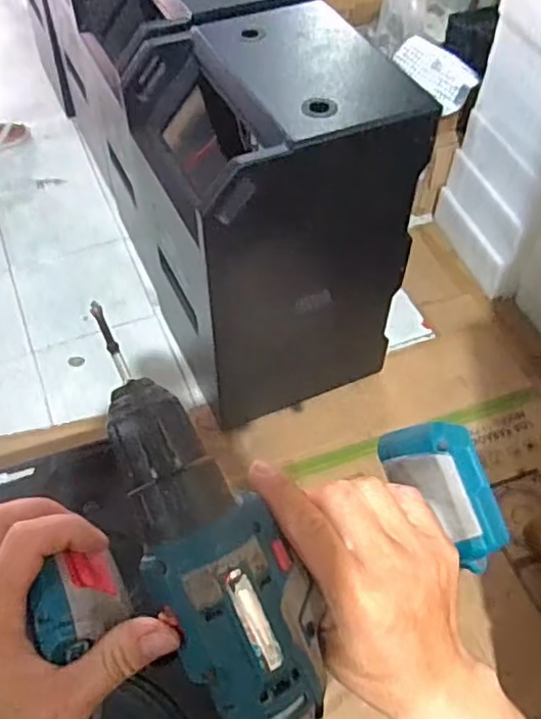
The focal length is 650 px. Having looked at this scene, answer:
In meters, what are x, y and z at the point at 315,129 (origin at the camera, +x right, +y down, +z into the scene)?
(0.087, -0.437, 1.274)

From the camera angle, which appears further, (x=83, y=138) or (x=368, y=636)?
(x=83, y=138)

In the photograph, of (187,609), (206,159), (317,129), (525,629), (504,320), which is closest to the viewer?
(187,609)

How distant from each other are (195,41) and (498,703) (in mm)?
1466

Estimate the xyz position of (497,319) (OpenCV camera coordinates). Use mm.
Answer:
(753, -126, 2154)

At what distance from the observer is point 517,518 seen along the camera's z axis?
5.571 feet

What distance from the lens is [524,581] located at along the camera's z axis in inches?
61.66

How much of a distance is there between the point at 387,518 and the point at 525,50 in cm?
185.4

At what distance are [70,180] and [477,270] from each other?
1.568 m

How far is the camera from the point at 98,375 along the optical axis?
6.554 ft

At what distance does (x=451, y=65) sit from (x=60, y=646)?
2.283 m

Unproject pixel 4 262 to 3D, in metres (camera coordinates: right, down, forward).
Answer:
(-0.918, -0.326, 2.258)

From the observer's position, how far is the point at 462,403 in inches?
76.57

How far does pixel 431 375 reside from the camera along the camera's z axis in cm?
199.1

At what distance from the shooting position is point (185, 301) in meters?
1.666

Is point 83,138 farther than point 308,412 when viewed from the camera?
Yes

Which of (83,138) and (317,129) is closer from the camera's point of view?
(317,129)

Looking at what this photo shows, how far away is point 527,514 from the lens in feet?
5.506

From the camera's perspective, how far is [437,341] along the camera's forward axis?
6.703 ft

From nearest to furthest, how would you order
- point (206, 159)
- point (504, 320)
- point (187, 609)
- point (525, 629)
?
point (187, 609) → point (525, 629) → point (206, 159) → point (504, 320)

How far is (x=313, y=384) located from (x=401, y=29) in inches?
59.24

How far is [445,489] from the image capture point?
36.0 cm

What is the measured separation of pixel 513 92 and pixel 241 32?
2.850 ft
